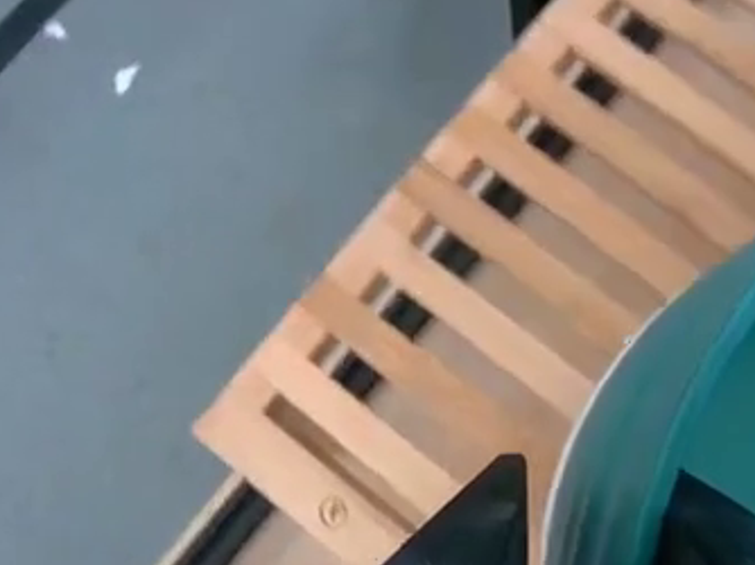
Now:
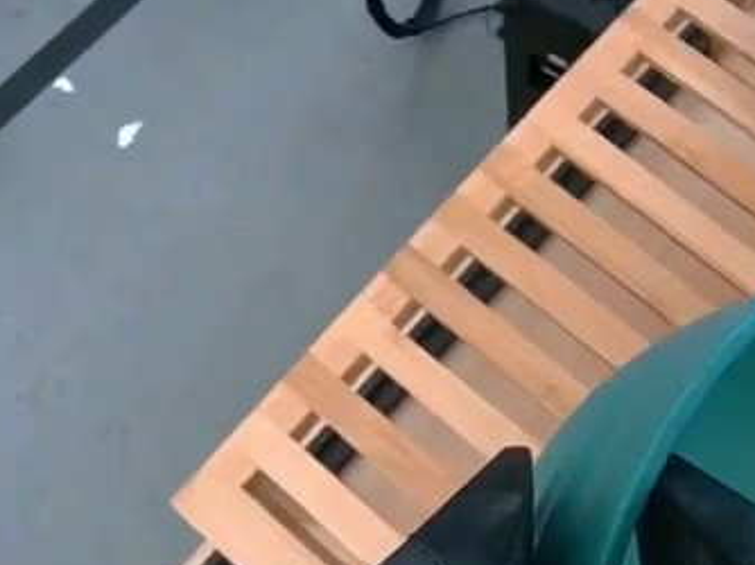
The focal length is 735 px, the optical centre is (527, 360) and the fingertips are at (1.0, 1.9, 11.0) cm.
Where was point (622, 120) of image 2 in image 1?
[646, 21]
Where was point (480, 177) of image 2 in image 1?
[495, 85]
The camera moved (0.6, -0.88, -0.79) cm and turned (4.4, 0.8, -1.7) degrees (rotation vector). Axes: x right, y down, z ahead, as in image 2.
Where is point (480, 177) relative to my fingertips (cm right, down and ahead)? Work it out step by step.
Same point in image 1: (495, 85)
Lens distortion: small
With the camera's turn undone = (495, 85) rotated by (-4.4, -0.8, 1.7) degrees = (493, 147)
Parallax in y = 147 - 177 = -30 px
Pixels from centre = 147 - 360 = -213 px
Depth = (focal length × move down - pixels from centre × move ahead) / parallax = (735 × (-0.88) - (-213) × (-0.79)) / (-30) = (-646.8 - 168.27) / (-30) = -815.07 / (-30) = 27.2 cm
Right of the camera = (x - centre x) × depth / focal length = (480 - 527) × 27.2 / 735 = -1.7 cm
Down from the camera = (y - centre y) × depth / focal length = (177 - 360) × 27.2 / 735 = -6.8 cm
From the fingertips = (right, down, depth) - fingertips = (-1.7, -6.8, 27.2) - (1.0, 1.9, 11.0) = (-2.7, -8.7, 16.2) cm
Between the fingers? no
